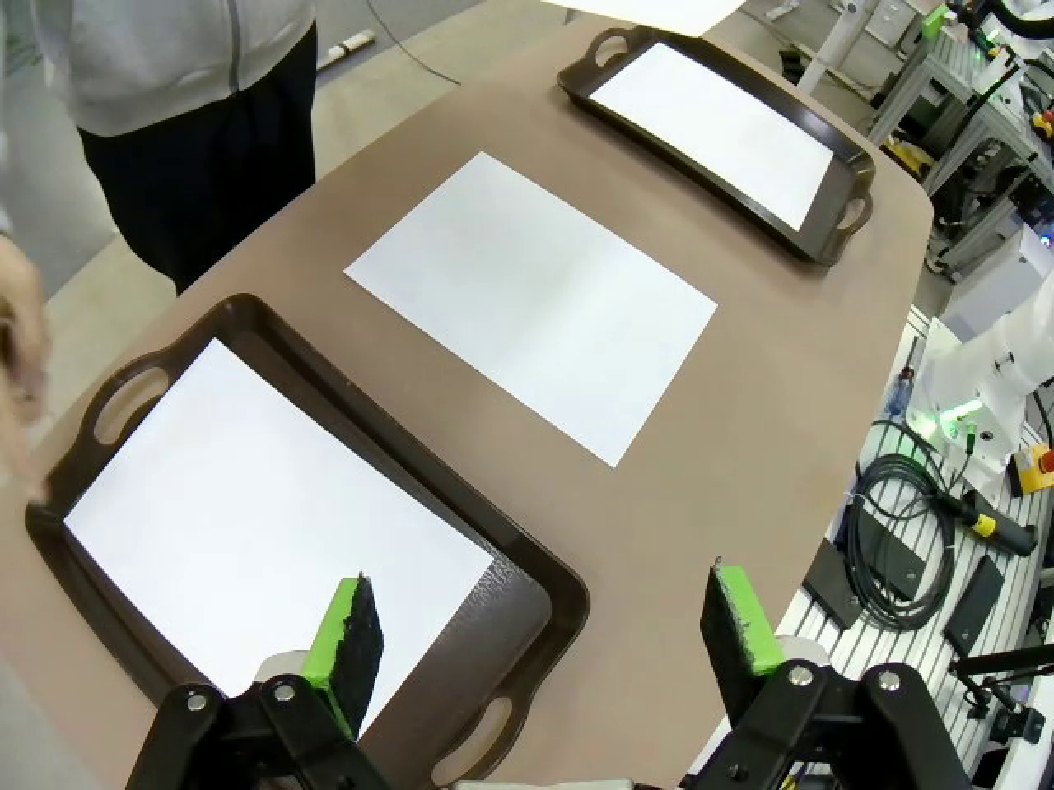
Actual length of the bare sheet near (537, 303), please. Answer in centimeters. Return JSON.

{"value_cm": 29.6}

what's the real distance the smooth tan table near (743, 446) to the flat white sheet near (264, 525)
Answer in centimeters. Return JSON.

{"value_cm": 41.4}

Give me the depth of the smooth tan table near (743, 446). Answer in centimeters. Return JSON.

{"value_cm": 51.8}

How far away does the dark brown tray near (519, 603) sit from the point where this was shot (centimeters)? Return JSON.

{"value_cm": 43.0}

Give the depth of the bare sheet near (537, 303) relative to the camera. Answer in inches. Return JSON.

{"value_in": 21.2}

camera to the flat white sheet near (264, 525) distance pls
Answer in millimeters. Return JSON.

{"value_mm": 418}

